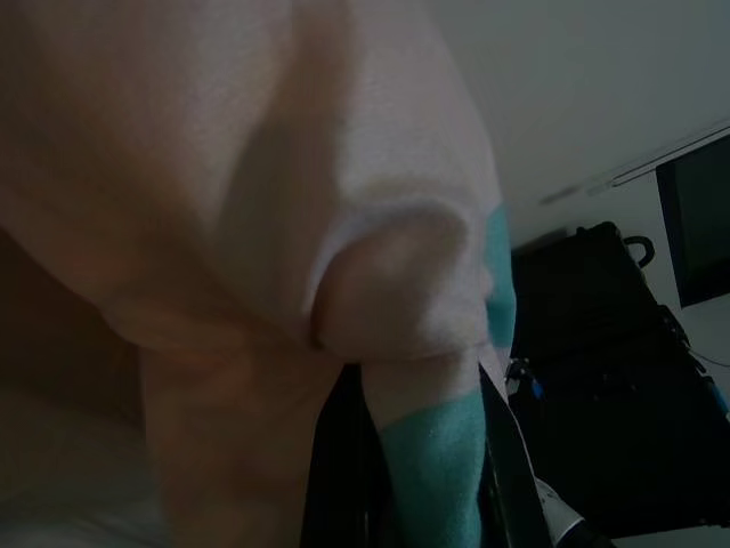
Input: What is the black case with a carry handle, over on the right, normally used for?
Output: It is normally used for storing and carrying things.
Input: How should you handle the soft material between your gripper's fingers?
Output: Grip it gently and lift slowly, without snagging it.
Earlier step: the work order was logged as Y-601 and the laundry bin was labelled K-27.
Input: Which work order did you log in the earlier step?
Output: Y-601
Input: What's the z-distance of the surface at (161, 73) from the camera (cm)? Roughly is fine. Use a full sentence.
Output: The estimated depth of the surface at (161, 73) from the camera is 7 centimeters.
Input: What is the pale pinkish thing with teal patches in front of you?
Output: It is a piece of soft fabric.
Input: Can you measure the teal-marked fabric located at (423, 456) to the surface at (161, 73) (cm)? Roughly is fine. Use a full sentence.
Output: From the teal-marked fabric located at (423, 456) to the surface at (161, 73) it is 7 centimeters.
